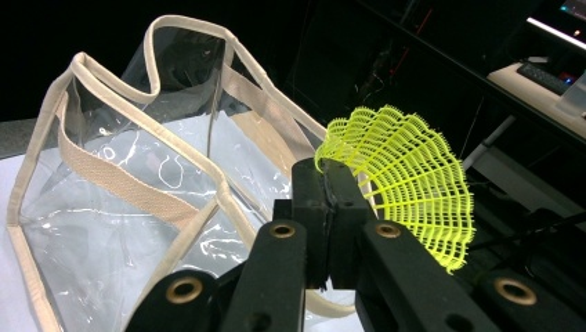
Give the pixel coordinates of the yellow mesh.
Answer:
(408, 183)

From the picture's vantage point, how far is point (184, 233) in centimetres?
19.5

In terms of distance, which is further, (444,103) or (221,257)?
(444,103)

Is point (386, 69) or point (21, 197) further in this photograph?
point (386, 69)

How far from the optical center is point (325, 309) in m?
0.146

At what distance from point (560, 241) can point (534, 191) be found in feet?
1.472

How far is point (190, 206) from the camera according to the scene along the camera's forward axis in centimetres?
22.1

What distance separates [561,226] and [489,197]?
102.7 cm

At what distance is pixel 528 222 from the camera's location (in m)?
1.010

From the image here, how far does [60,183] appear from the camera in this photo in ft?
1.081

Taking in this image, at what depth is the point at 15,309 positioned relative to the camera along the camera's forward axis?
10.48 inches

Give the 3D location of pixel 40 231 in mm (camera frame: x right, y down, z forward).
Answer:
(-262, 69, 310)

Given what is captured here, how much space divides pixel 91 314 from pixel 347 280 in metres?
0.301

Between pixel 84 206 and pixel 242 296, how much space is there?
1.194 feet

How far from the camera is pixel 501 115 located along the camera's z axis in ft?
4.677

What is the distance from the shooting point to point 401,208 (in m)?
0.147

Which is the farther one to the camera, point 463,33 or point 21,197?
point 463,33

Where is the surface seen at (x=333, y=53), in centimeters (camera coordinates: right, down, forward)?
(21.4, -58.3, 156.0)
